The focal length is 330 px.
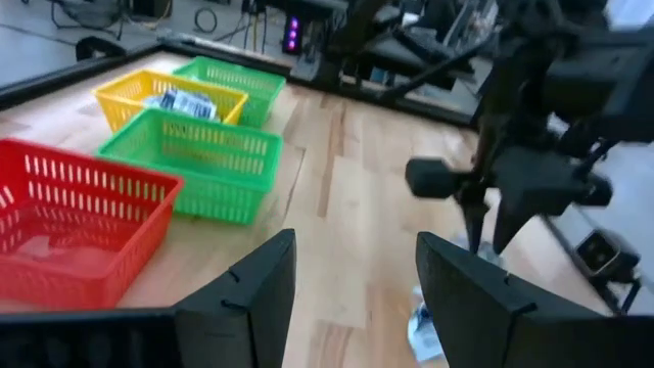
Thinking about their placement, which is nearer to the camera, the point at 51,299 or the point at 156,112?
the point at 51,299

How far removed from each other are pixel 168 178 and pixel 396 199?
0.286 m

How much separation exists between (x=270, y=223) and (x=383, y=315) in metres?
0.149

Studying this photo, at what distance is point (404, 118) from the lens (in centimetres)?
71.8

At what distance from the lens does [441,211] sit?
45.5 cm

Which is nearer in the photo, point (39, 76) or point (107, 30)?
point (39, 76)

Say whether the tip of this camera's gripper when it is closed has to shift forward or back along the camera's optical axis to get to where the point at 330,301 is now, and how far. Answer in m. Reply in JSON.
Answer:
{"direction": "forward", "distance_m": 0.184}

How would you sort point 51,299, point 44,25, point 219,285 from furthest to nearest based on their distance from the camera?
point 44,25
point 51,299
point 219,285

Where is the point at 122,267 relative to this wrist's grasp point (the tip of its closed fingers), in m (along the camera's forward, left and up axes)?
(0.114, 0.152, -0.036)

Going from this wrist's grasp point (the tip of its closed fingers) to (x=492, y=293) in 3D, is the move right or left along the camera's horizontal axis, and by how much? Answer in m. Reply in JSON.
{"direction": "right", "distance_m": 0.023}

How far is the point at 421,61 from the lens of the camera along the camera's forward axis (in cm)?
92.0

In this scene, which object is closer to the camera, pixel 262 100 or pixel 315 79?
pixel 262 100

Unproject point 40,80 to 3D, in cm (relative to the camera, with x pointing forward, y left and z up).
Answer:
(47.3, 41.9, 15.4)

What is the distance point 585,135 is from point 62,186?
42.8cm

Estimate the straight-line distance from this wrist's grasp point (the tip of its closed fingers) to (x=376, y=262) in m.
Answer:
0.248

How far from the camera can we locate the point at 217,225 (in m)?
0.337

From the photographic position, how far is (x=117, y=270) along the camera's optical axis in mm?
215

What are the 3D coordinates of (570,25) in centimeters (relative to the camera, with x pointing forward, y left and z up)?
(23.8, -17.5, 11.8)

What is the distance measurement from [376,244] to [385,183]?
5.23 inches

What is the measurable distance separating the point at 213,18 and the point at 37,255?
3.615m

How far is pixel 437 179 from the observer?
302 mm

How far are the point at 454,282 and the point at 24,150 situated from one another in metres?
0.355

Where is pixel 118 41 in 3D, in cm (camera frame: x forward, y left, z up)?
(63.9, 41.4, 28.3)

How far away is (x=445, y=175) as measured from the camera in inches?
11.92

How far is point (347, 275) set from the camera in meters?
0.323

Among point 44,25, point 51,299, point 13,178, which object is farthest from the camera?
point 44,25

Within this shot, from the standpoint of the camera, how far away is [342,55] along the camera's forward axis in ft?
2.402
